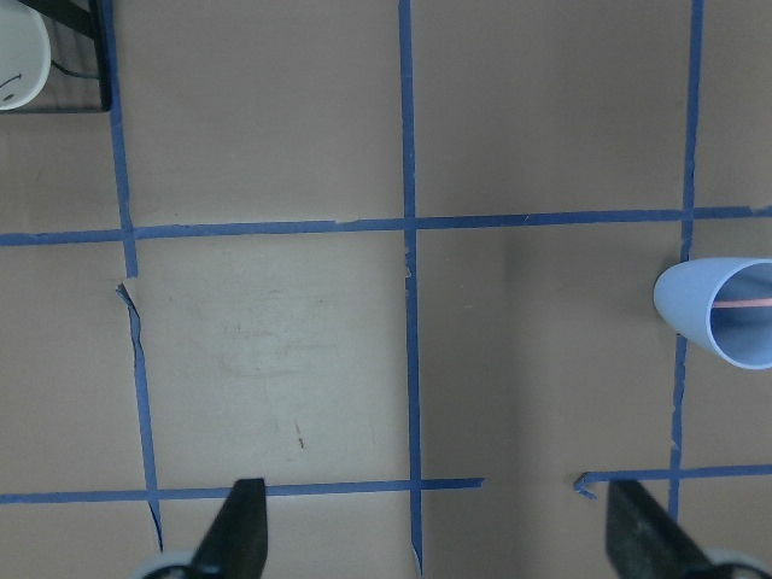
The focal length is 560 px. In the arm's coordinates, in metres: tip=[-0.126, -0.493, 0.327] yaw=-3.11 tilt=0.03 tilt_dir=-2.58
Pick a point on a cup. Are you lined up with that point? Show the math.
Cup: at (721, 313)
Spot straight below the gripper: (396, 320)
Gap right in the image ≈ 0.276 m
Gap up in the image ≈ 0.002 m
Image right, in the arm's axes = (cos(yaw), sin(yaw)) = (cos(-3.11), sin(-3.11)) = (-1.000, -0.032)
Image up, in the arm's axes = (-sin(yaw), cos(yaw)) = (0.032, -1.000)
Move = gap right × image right + gap up × image up = 0.276 × (-1.000, -0.032) + 0.002 × (0.032, -1.000) = (-0.276, -0.011) m
New position = tip + move = (-0.126, -0.493) + (-0.276, -0.011) = (-0.402, -0.504) m
Length of the move = √((-0.276)² + (-0.011)²) = 0.276 m
Lined up (within 0.02 m)? 0.276 ≥ 0.02, so no
